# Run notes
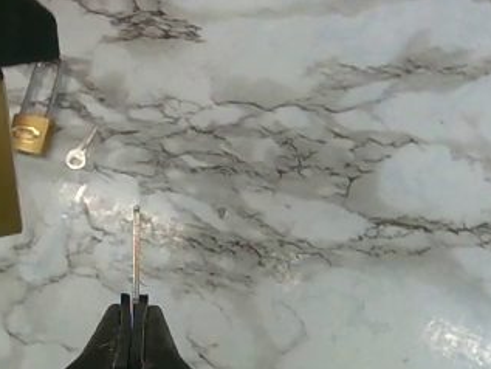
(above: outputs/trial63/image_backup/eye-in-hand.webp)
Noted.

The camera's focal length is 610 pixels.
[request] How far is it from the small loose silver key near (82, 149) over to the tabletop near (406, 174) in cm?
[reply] 20.7 centimeters
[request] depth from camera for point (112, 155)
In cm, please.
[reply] 40.1 centimeters
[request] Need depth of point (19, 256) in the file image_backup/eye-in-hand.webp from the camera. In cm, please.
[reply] 39.4 centimeters
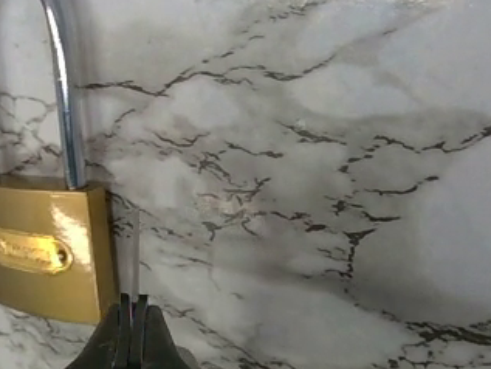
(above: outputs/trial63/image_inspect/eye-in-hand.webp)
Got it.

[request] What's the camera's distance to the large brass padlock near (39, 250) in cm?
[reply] 18.9 centimeters
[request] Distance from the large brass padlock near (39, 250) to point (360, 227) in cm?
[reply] 10.0 centimeters
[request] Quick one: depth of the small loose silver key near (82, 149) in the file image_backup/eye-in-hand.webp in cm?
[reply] 40.7 centimeters
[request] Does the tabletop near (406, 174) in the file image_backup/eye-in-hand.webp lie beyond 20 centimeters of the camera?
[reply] yes
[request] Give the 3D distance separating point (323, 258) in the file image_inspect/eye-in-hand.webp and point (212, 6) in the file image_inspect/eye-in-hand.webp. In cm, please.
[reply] 7.1 centimeters
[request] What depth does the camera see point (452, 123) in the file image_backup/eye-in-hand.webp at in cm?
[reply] 36.7 centimeters
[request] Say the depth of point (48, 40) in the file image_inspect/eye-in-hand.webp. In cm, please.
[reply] 18.8 centimeters
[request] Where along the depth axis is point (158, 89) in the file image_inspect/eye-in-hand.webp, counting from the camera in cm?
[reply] 17.5 centimeters
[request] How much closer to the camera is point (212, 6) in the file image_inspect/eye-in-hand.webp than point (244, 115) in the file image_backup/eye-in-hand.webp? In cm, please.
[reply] 23.0 centimeters
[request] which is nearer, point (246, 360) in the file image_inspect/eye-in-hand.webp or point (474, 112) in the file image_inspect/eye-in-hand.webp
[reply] point (474, 112) in the file image_inspect/eye-in-hand.webp
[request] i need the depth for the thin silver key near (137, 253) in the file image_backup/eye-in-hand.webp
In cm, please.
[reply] 37.5 centimeters
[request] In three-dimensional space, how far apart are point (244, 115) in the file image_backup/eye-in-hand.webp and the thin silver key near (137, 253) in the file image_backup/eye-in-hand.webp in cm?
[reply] 11.0 centimeters
